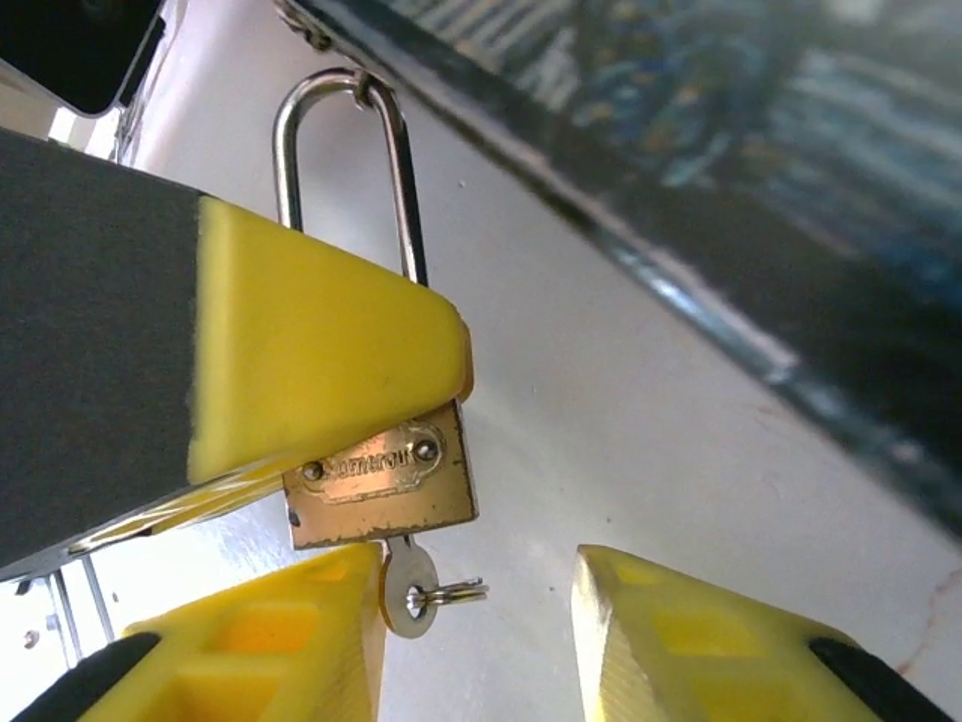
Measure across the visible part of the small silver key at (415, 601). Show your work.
True size ≈ 1.3 cm
Edges: (397, 633), (435, 570)
Size in pixels = √((435 − 397)² + (633 − 570)²) = 74 px
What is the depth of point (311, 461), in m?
0.090
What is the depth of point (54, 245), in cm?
6.4
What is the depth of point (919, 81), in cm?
9.9
